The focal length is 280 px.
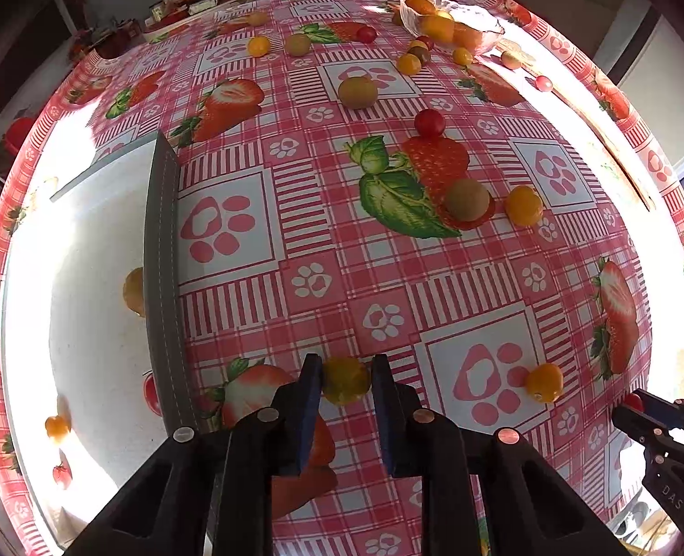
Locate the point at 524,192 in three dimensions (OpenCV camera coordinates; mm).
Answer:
(107, -52, 133)

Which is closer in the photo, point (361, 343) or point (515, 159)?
point (361, 343)

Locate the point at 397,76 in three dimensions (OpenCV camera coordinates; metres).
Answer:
(0.047, -0.179, 0.196)

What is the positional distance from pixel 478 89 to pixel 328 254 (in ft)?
0.726

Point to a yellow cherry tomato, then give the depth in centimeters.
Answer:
(345, 380), 11.3 centimeters

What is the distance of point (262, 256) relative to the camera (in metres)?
0.144

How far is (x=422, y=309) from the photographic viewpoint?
134mm

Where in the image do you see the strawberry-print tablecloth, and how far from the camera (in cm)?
(298, 235), 14.7 cm

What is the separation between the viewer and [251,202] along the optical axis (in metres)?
0.154

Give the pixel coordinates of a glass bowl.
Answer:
[484, 25]

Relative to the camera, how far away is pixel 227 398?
0.399 ft

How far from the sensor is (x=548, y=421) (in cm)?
11.3

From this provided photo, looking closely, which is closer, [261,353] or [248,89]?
[261,353]

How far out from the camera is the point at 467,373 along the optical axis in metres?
0.124

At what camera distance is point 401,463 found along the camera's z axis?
62 mm

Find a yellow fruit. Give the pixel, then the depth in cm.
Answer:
[133,292], 11.2 cm

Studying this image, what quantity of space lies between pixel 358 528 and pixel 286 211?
0.583ft

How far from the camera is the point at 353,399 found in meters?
0.115

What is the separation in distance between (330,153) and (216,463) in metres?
0.170

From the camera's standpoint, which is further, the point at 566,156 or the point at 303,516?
the point at 566,156

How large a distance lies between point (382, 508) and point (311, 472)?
1.64 inches
